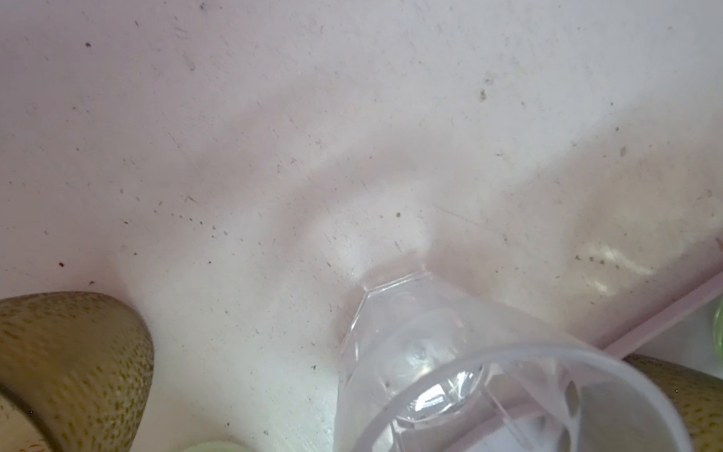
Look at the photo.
| depth at the point at (x=322, y=330) | 16.7 cm |
| the point at (x=340, y=51) ↔ the point at (x=279, y=317) distance | 9.8 cm |
| camera depth of the point at (x=248, y=248) | 15.8 cm |
| camera-to-point at (x=236, y=160) distance | 15.3 cm |
| d(the point at (x=182, y=148), the point at (x=322, y=330)) | 8.6 cm |
| Euclidean distance the point at (x=296, y=420) to the point at (x=236, y=160) | 10.6 cm |
